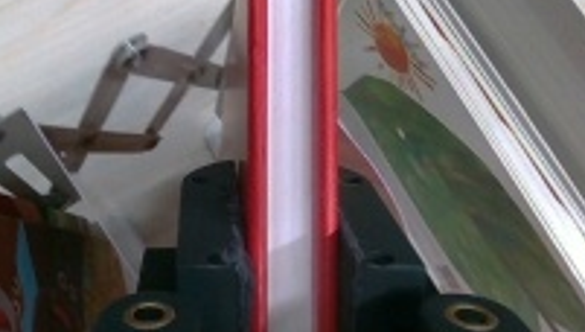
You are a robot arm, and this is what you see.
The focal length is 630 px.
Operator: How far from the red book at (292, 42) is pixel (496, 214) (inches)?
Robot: 6.8 inches
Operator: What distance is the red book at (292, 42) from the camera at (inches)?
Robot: 3.8 inches
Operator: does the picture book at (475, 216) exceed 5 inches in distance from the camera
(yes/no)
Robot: Yes
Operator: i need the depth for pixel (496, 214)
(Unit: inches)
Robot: 9.8 inches
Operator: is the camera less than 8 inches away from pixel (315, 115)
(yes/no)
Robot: Yes
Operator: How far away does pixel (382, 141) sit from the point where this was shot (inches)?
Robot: 12.4 inches
